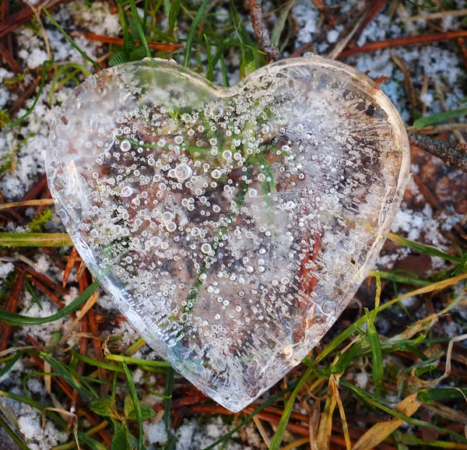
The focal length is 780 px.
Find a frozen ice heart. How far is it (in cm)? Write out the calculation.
Pixel: (229, 206)
Edge pixels: (49, 184), (388, 225)
Size in the image = sqrt((388 - 49)^2 + (225 - 184)^2) = 341 px
Physical size: about 7.5 cm
Depth = focal length * physical size / size in the image = 780 * 7.5 / 341 = 17.2 cm
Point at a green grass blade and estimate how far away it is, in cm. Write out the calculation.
Pixel: (375, 353)
Edge pixels: (367, 308), (377, 397)
Size in the image = sqrt((377 - 367)^2 + (397 - 308)^2) = 90 px
Physical size: about 2.0 cm
Depth = focal length * physical size / size in the image = 780 * 2.0 / 90 = 17.3 cm
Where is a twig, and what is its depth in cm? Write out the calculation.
Pixel: (121, 41)
Edge pixels: (70, 34), (182, 47)
Size in the image = sqrt((182 - 70)^2 + (47 - 34)^2) = 113 px
Physical size: about 2.8 cm
Depth = focal length * physical size / size in the image = 780 * 2.8 / 113 = 19.3 cm
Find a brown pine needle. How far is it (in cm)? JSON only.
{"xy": [69, 265], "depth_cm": 18.5}
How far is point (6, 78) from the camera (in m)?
0.193
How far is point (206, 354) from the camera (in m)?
0.173
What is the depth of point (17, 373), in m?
0.189
